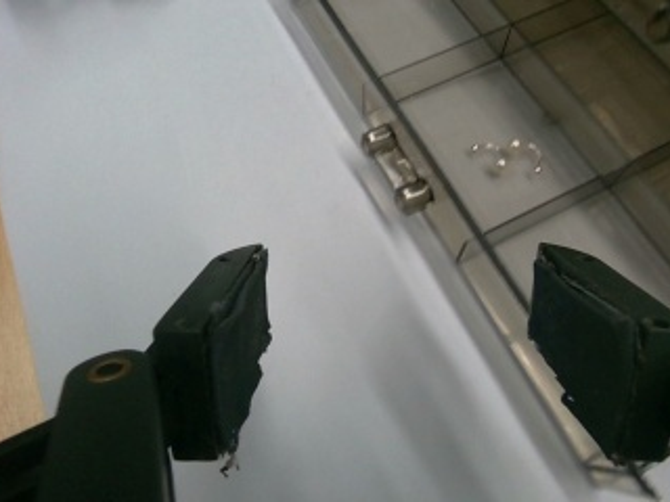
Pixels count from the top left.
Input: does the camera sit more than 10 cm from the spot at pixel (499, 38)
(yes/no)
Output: yes
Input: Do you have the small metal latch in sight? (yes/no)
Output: yes
